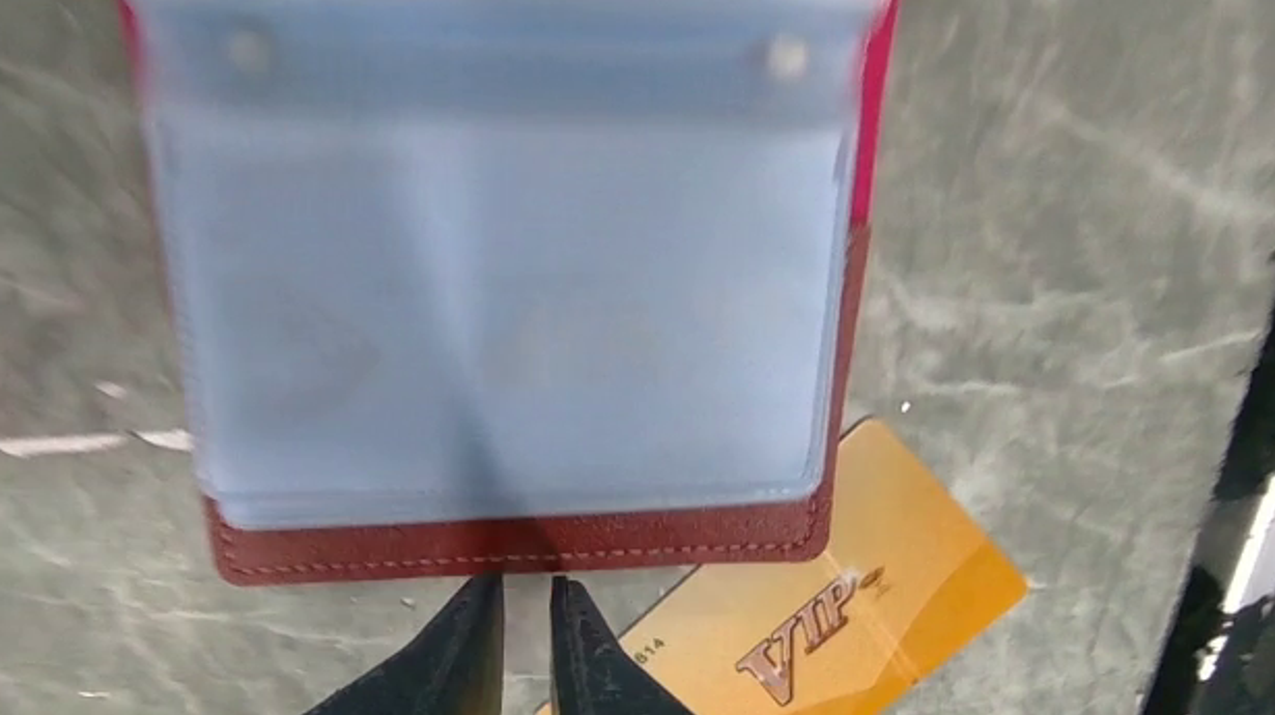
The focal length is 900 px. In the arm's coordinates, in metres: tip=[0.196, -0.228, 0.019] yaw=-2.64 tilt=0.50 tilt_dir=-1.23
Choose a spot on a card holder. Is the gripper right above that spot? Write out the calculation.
Card holder: at (517, 544)
Where the gripper would land: (525, 583)
Error right in the picture ≈ -0.001 m
Error up in the picture ≈ 0.009 m
Picture right, in the arm's axes = (cos(yaw), sin(yaw)) = (cos(-2.64), sin(-2.64)) = (-0.877, -0.481)
Picture up, in the arm's axes = (-sin(yaw), cos(yaw)) = (0.481, -0.877)
Move = error right × picture right + error up × picture up = -0.001 × (-0.877, -0.481) + 0.009 × (0.481, -0.877) = (0.005, -0.007) m
New position = tip + move = (0.196, -0.228) + (0.005, -0.007) = (0.201, -0.235) m
Distance to move = √(0.005² + (-0.007)²) = 0.009 m
Lined up (within 0.02 m)? 0.009 < 0.02, so yes
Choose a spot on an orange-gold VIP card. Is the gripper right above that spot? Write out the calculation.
Orange-gold VIP card: at (817, 622)
Where the gripper would land: (525, 583)
Error right in the picture ≈ 0.056 m
Error up in the picture ≈ -0.015 m
Picture right, in the arm's axes = (cos(yaw), sin(yaw)) = (cos(-2.64), sin(-2.64)) = (-0.877, -0.481)
Picture up, in the arm's axes = (-sin(yaw), cos(yaw)) = (0.481, -0.877)
Move = error right × picture right + error up × picture up = 0.056 × (-0.877, -0.481) + (-0.015) × (0.481, -0.877) = (-0.056, -0.014) m
New position = tip + move = (0.196, -0.228) + (-0.056, -0.014) = (0.140, -0.242) m
Distance to move = √((-0.056)² + (-0.014)²) = 0.058 m
Lined up (within 0.02 m)? 0.058 ≥ 0.02, so no
